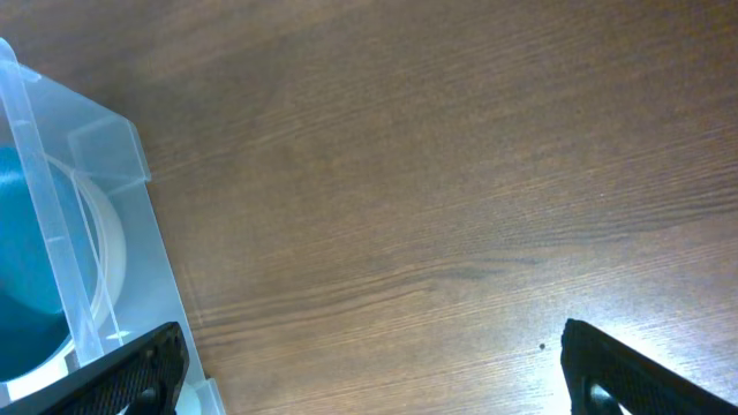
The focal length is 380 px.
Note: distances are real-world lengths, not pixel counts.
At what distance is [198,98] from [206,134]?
3.8 centimetres

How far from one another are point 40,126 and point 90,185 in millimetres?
57

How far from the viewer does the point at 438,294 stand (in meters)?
0.34

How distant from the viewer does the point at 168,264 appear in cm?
36.8

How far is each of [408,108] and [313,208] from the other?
12.8 cm

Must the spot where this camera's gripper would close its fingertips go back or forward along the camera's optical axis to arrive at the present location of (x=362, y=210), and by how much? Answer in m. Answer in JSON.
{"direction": "forward", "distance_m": 0.253}

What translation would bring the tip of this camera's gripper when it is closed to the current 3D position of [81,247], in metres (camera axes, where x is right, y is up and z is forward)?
(-0.197, 0.007, 0.162)

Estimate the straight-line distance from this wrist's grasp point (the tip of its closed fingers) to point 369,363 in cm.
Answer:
26.9

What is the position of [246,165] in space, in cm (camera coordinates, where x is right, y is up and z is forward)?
(-11.6, 4.0, 36.4)

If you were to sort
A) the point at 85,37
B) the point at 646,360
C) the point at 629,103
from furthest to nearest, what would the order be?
the point at 85,37
the point at 629,103
the point at 646,360

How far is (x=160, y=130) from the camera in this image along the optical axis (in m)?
0.38

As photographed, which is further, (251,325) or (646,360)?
(251,325)

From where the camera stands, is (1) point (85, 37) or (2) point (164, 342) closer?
(2) point (164, 342)

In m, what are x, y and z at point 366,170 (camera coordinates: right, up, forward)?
(0.000, 0.034, 0.349)

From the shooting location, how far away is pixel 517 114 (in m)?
0.33

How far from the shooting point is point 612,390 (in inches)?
2.93

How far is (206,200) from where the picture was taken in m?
0.37

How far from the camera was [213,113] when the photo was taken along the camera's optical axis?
371 mm

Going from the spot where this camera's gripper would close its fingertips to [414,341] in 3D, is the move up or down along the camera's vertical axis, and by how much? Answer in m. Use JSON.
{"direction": "down", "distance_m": 0.087}

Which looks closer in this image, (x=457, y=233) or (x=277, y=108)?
(x=457, y=233)

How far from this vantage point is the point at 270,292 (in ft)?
1.17

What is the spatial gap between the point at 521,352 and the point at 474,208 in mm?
132

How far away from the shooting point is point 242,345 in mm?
357

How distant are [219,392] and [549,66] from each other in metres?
0.43

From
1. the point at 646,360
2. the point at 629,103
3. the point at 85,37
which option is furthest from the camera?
the point at 85,37

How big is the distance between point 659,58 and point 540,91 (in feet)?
0.34

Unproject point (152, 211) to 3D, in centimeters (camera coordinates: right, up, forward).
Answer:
(-21.4, -0.5, 37.4)
